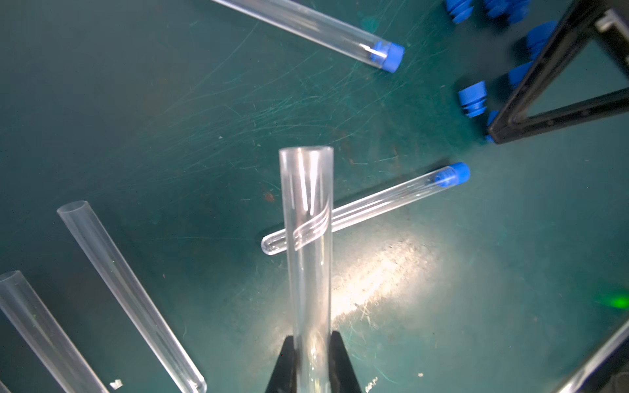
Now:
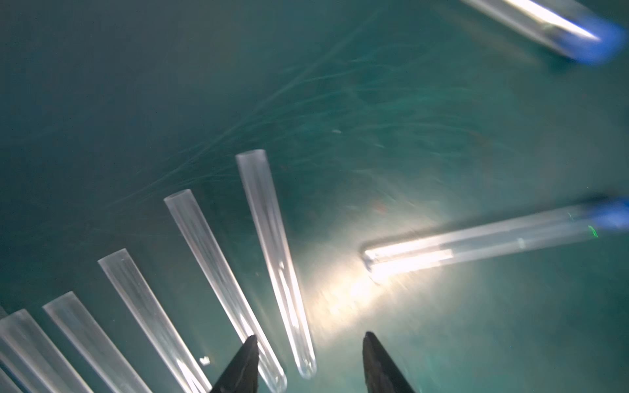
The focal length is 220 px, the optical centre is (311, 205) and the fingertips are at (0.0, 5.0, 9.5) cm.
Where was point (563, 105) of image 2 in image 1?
[389, 102]
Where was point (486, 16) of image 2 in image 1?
[317, 45]
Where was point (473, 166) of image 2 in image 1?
[338, 153]
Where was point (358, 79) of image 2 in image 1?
[231, 95]
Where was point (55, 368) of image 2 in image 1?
out of view
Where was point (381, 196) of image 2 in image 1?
[269, 187]
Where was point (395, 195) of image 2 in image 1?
[280, 184]
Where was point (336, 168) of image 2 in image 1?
[225, 167]
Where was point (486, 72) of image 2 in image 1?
[328, 83]
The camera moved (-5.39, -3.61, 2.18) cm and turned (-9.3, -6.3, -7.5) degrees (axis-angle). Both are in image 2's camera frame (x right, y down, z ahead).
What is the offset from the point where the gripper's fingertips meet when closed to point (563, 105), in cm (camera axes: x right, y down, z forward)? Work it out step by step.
In image 1: (389, 102)
Lens distortion: small
With the camera's turn undone = (389, 102) rotated by (9.3, 6.3, 7.5) degrees = (444, 62)
Shift in x = 444 - 563 = -119 px
Pixels from centre = 444 - 311 = 133 px
Depth = (focal length * move right - pixels from centre * move ahead) / shift = (220 * (-5.39) - 133 * 2.18) / (-119) = (-1185.8 - 289.94) / (-119) = -1475.74 / (-119) = 12.4 cm
Right of the camera: about 14.3 cm
Down from the camera: about -5.3 cm
Offset = (right, down, depth) - fingertips = (14.3, -5.3, 12.4) - (0.0, 5.0, 9.5) = (14.3, -10.3, 2.9) cm
Would the fingertips close on that exact spot? no
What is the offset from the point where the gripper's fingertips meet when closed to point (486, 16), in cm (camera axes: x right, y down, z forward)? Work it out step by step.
In image 1: (317, 45)
Lens distortion: small
With the camera's turn undone = (317, 45) rotated by (9.3, 6.3, 7.5) degrees = (371, -16)
Shift in x = 371 - 486 = -115 px
Pixels from centre = 371 - 311 = 60 px
Depth = (focal length * move right - pixels from centre * move ahead) / shift = (220 * (-5.39) - 60 * 2.18) / (-115) = (-1185.8 - 130.8) / (-115) = -1316.6 / (-115) = 11.4 cm
Right of the camera: about 9.1 cm
Down from the camera: about -9.2 cm
Offset = (right, down, depth) - fingertips = (9.1, -9.2, 11.4) - (0.0, 5.0, 9.5) = (9.1, -14.2, 1.9) cm
Would the fingertips close on that exact spot? no
